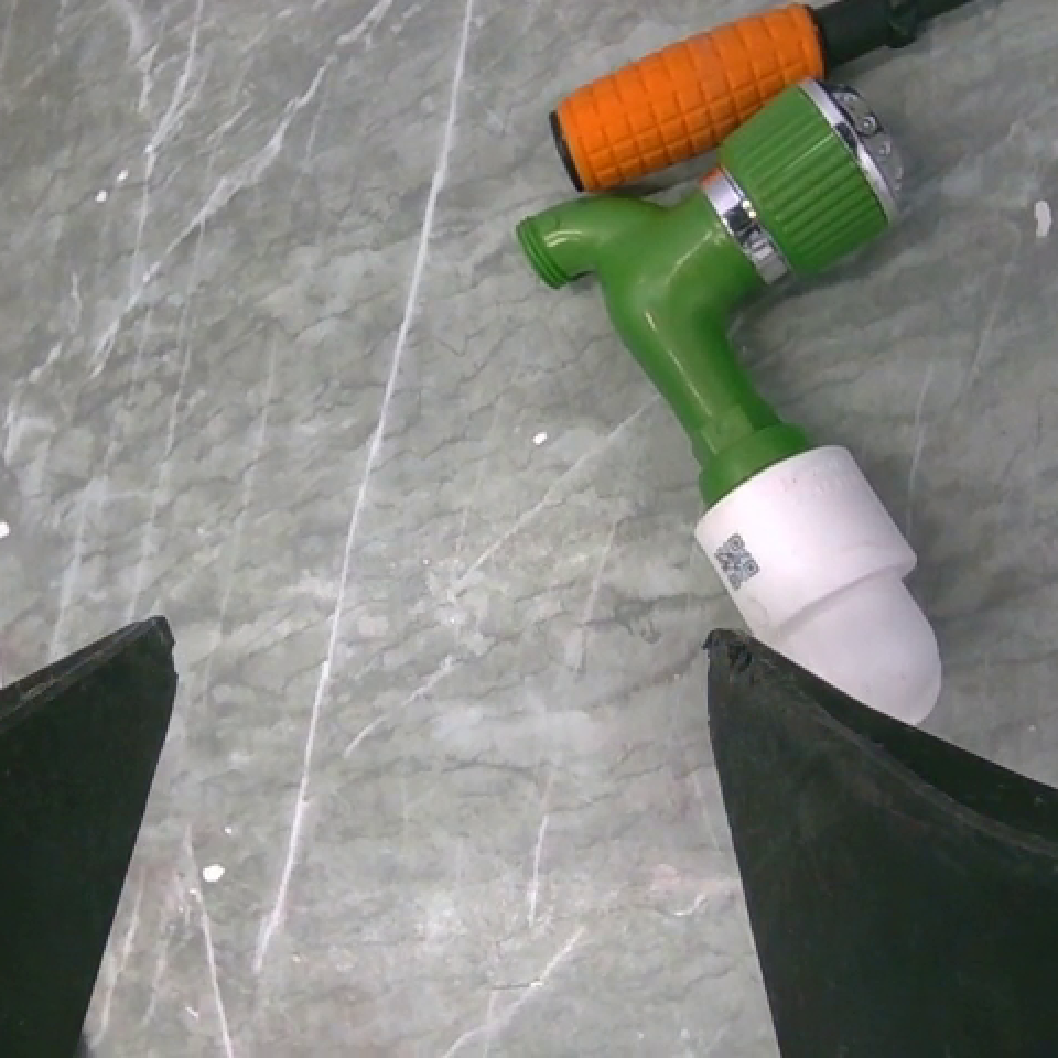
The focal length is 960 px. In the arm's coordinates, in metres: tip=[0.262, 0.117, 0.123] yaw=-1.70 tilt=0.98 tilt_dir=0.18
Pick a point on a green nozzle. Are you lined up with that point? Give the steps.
Green nozzle: at (785, 210)
Where the gripper would land if lowered straight down: (626, 611)
Offset right in the image ~ 0.046 m
Offset up in the image ~ 0.090 m
Image right, in the arm's axes = (cos(yaw), sin(yaw)) = (cos(-1.70), sin(-1.70)) = (-0.129, -0.992)
Image up, in the arm's axes = (-sin(yaw), cos(yaw)) = (0.992, -0.129)
Move = offset right * image right + offset up * image up = 0.046 * (-0.129, -0.992) + 0.090 * (0.992, -0.129) = (0.083, -0.057) m
Target = tip + move = (0.262, 0.117) + (0.083, -0.057) = (0.345, 0.060) m
Distance to move = sqrt(0.083**2 + (-0.057)**2) = 0.101 m
Lined up (within 0.02 m)? 0.101 >= 0.02, so no
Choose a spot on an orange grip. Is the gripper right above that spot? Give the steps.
Orange grip: at (642, 120)
Where the gripper would land if lowered straight down: (626, 611)
Offset right in the image ~ 0.012 m
Offset up in the image ~ 0.120 m
Image right, in the arm's axes = (cos(yaw), sin(yaw)) = (cos(-1.70), sin(-1.70)) = (-0.129, -0.992)
Image up, in the arm's axes = (-sin(yaw), cos(yaw)) = (0.992, -0.129)
Move = offset right * image right + offset up * image up = 0.012 * (-0.129, -0.992) + 0.120 * (0.992, -0.129) = (0.117, -0.027) m
Target = tip + move = (0.262, 0.117) + (0.117, -0.027) = (0.379, 0.090) m
Distance to move = sqrt(0.117**2 + (-0.027)**2) = 0.120 m
Lined up (within 0.02 m)? 0.120 >= 0.02, so no
